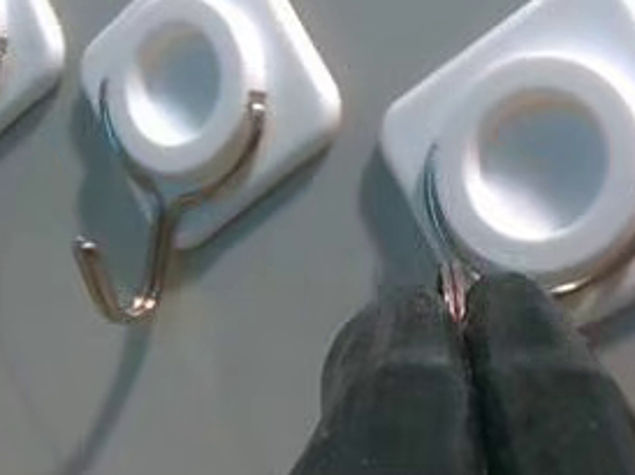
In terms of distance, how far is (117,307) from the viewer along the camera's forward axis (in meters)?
0.16

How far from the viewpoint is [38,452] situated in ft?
0.57

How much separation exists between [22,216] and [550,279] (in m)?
0.10

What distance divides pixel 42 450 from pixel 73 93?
6.5 centimetres

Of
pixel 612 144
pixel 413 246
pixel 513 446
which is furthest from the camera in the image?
pixel 413 246

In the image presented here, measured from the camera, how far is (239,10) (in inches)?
5.78

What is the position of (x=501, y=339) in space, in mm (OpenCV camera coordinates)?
(16, 9, 82)

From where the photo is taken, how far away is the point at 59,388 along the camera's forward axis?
17.2cm

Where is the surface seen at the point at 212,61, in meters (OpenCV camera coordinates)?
(-0.016, -0.027, 0.148)

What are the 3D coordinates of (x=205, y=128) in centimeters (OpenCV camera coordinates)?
(-1.7, -1.7, 14.7)

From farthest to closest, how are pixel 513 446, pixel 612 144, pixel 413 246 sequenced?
pixel 413 246 > pixel 612 144 > pixel 513 446

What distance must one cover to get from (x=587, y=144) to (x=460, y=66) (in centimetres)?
2.3

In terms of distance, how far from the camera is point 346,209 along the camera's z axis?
140 mm

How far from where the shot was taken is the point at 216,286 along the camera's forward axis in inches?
6.01

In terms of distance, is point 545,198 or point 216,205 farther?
point 216,205

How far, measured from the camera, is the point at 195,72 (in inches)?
5.92

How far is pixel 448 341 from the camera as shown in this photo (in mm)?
82

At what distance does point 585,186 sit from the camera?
0.383 feet

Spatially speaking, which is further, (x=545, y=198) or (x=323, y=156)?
(x=323, y=156)

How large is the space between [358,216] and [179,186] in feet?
0.10

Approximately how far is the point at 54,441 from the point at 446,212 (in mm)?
89

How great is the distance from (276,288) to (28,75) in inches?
2.52

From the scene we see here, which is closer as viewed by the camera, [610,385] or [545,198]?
[610,385]
